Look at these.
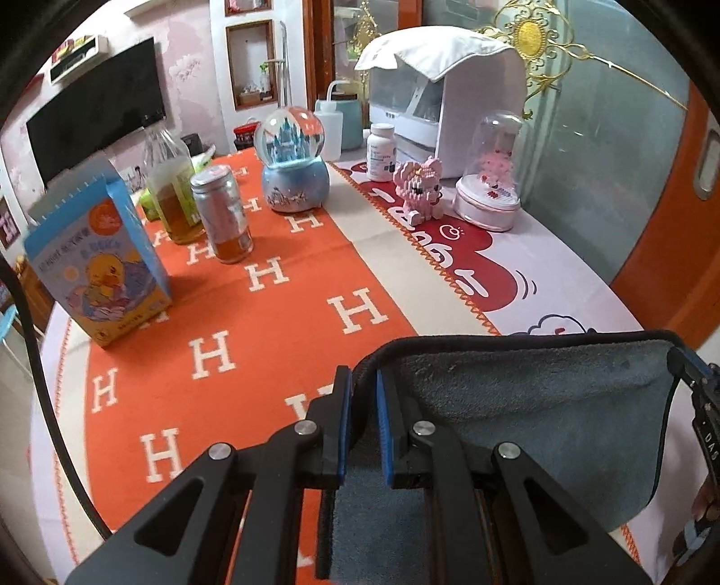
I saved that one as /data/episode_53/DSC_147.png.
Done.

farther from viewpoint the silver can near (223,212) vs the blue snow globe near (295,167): blue snow globe
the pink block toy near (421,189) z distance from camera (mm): 333
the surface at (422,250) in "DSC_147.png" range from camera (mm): 325
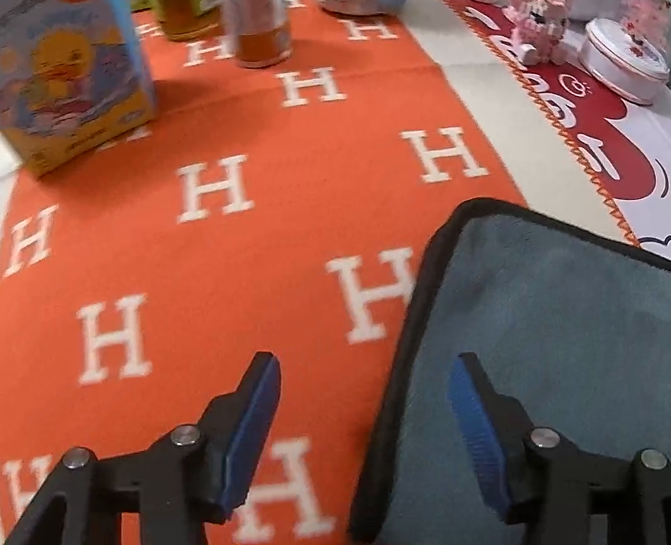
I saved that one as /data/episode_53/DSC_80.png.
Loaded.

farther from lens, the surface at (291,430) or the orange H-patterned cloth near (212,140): orange H-patterned cloth near (212,140)
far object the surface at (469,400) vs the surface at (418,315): surface at (418,315)
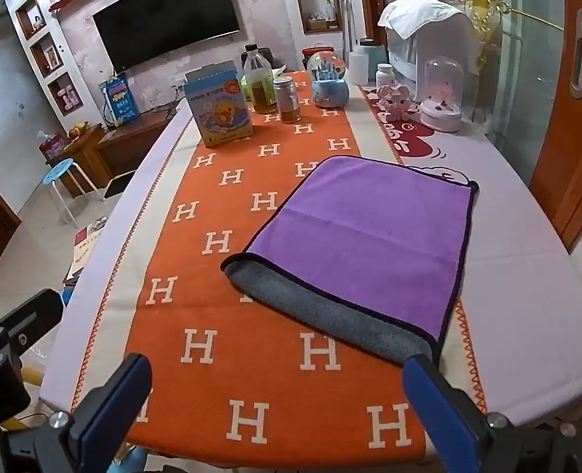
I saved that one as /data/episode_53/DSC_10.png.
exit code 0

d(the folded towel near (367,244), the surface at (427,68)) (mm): 465
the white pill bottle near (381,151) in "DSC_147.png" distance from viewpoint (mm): 405
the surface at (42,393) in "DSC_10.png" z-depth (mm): 306
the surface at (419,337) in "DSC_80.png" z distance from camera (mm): 175
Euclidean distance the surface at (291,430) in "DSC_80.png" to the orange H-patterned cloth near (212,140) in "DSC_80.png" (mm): 192
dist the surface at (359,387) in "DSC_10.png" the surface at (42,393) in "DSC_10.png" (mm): 482
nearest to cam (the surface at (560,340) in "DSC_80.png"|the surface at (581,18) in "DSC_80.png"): surface at (560,340) in "DSC_80.png"
